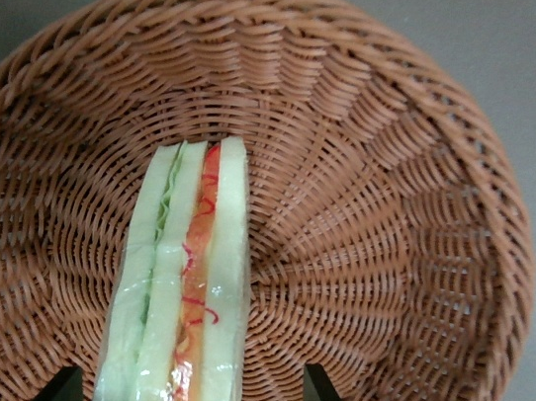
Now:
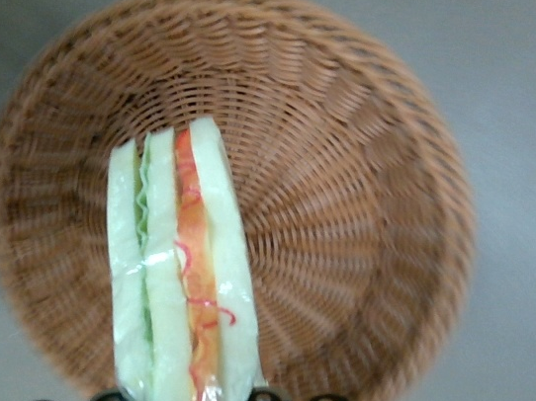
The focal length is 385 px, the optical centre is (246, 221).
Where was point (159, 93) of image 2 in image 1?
[175, 105]
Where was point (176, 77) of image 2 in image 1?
[198, 89]
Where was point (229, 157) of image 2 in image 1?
[249, 192]
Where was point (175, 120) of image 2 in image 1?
[188, 139]
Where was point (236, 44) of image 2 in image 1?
[285, 63]
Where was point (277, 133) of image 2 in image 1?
[309, 171]
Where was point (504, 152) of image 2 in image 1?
out of view
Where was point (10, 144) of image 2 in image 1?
out of view
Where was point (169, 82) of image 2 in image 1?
[188, 94]
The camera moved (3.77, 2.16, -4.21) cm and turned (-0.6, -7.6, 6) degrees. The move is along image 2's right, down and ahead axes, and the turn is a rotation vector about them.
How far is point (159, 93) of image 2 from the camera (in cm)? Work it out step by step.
Same point in image 1: (175, 105)
Lens distortion: small
Corrected for the turn = (175, 105) rotated by (0.6, 7.6, -6) degrees = (215, 108)
Parallax in x = 215 − 159 = 56 px
Pixels from centre = 215 − 246 = -31 px
Depth = (focal length × move right − pixels from centre × move ahead) / parallax = (385 × 3.77 − (-31) × (-4.21)) / 56 = (1451.45 − 130.51) / 56 = 1320.94 / 56 = 23.6 cm
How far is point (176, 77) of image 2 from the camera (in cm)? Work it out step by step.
Same point in image 1: (198, 89)
Lens distortion: small
Corrected for the turn = (198, 89) rotated by (0.6, 7.6, -6) degrees = (236, 89)
Parallax in x = 236 − 176 = 60 px
Pixels from centre = 236 − 246 = -10 px
Depth = (focal length × move right − pixels from centre × move ahead) / parallax = (385 × 3.77 − (-10) × (-4.21)) / 60 = (1451.45 − 42.1) / 60 = 1409.35 / 60 = 23.5 cm
